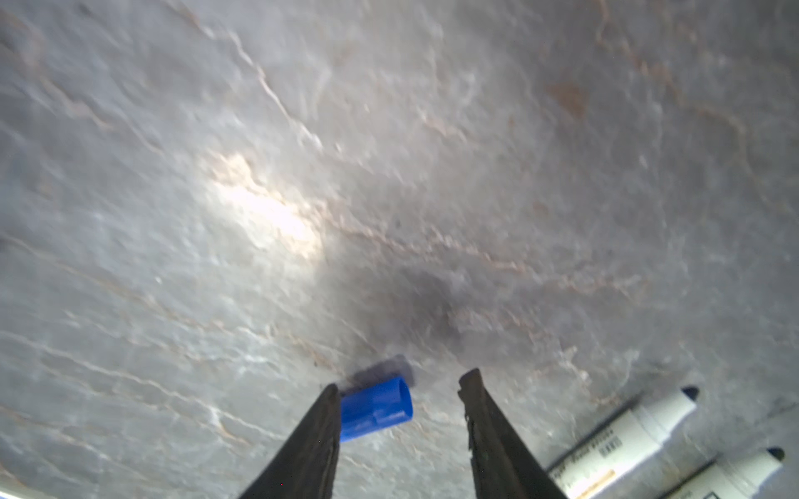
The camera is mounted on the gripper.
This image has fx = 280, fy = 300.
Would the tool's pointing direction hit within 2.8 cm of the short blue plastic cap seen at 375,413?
yes
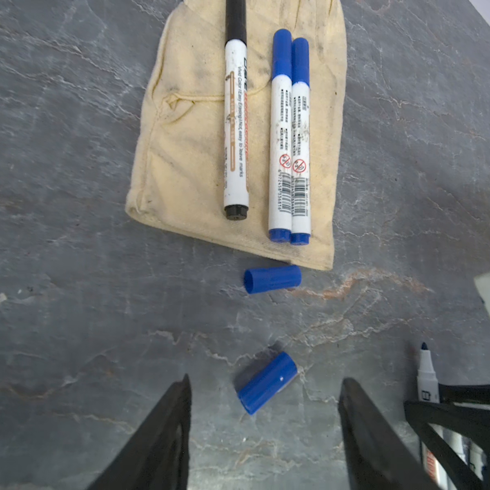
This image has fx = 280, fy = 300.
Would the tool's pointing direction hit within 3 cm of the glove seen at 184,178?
no
